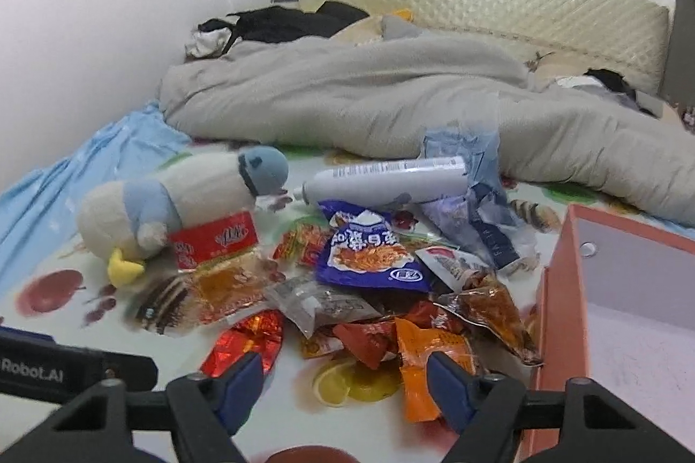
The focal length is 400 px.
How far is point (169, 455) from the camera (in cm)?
24.2
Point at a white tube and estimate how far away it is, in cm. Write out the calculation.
Pixel: (370, 185)
Opposite edges: (377, 163), (382, 206)
Apparent size = √((382 − 377)² + (206 − 163)²) = 43 px
Actual size ≈ 5.8 cm
Depth = focal length × actual size ÷ apparent size = 400 × 5.8 ÷ 43 = 54.0 cm
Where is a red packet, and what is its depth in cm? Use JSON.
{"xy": [227, 236], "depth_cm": 46.0}
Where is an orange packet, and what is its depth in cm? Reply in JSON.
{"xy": [417, 344], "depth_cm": 31.3}
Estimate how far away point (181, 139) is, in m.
0.762
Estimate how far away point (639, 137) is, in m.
0.566
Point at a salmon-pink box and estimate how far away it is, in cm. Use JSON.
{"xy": [647, 311], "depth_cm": 37.0}
